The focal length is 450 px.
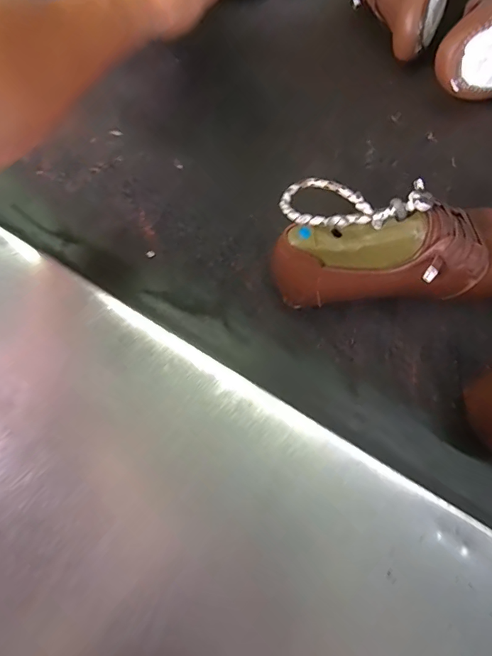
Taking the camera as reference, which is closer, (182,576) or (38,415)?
(182,576)

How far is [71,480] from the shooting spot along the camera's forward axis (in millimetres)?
300

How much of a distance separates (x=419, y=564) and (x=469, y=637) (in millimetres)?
42

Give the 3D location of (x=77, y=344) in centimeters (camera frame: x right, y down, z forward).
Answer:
(-12.1, 1.1, 32.5)

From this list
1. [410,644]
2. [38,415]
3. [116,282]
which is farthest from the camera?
[116,282]

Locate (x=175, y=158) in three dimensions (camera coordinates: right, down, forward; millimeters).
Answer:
(-69, -166, 429)

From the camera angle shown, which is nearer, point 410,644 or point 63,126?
point 410,644

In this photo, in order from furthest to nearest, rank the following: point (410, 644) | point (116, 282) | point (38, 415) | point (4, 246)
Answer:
1. point (116, 282)
2. point (4, 246)
3. point (38, 415)
4. point (410, 644)

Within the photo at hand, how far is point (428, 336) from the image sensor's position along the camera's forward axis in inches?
14.54

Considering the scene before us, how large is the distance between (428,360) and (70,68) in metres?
0.343

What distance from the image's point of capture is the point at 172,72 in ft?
1.515

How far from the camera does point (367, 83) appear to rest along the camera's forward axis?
1.512ft

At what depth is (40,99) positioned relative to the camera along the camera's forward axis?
0.286m

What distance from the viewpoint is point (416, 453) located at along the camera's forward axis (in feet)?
1.089

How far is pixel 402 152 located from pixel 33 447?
40.7 centimetres

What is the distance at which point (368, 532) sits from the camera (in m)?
0.281

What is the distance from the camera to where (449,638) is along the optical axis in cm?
26.3

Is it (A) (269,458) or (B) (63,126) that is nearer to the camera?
(A) (269,458)

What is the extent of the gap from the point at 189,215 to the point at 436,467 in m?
0.292

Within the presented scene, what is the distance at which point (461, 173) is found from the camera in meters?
0.417

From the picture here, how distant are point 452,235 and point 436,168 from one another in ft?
0.515

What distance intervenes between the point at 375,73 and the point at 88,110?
0.305 meters

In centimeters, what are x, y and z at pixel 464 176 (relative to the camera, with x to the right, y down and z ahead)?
(20.9, -14.6, 41.7)
